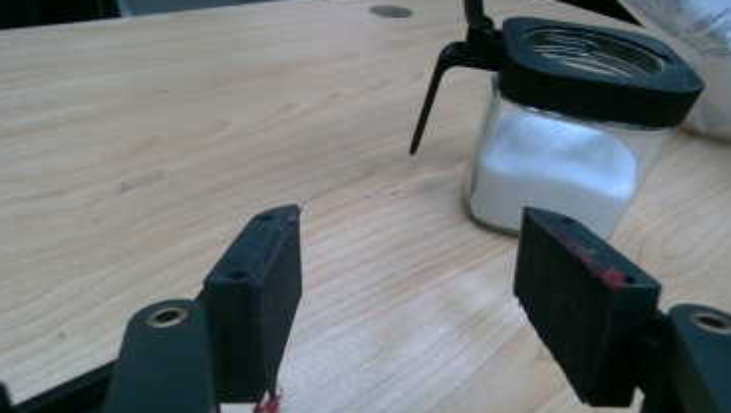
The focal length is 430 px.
From this vantage point, how far off is pixel (543, 396) in cm?
Answer: 14.6 cm
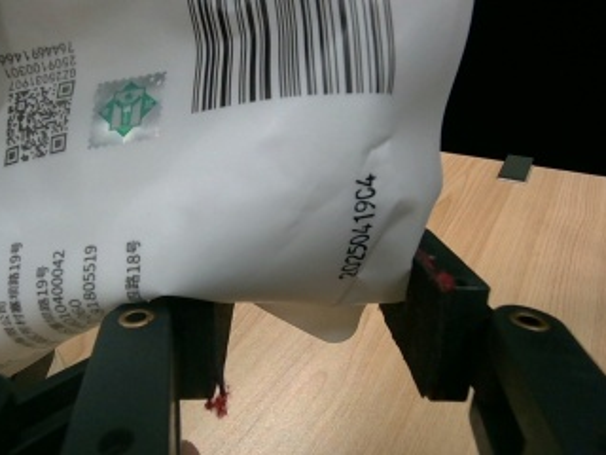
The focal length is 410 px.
From this vantage point, how far off is pixel (131, 167) in cm?
Answer: 6.1 cm
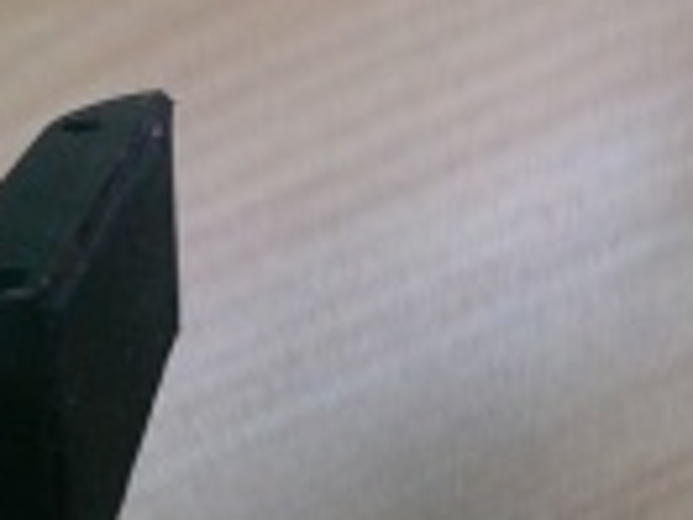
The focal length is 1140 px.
From this vantage point, how far off is pixel (55, 475) in cm?
Answer: 7.3 cm
